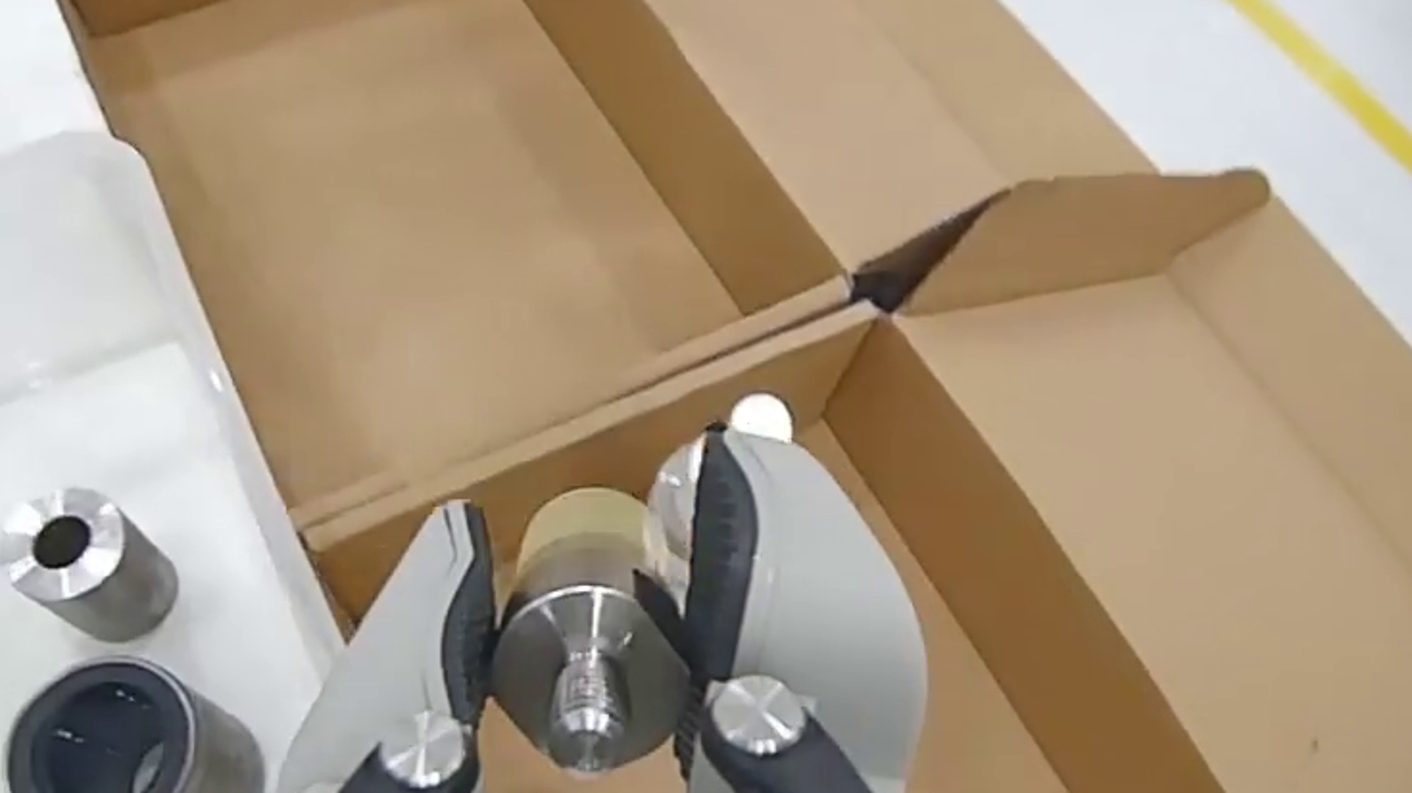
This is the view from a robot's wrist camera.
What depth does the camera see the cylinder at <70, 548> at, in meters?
0.29 m

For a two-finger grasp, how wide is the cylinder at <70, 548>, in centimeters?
4 cm

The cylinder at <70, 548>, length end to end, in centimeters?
6 cm

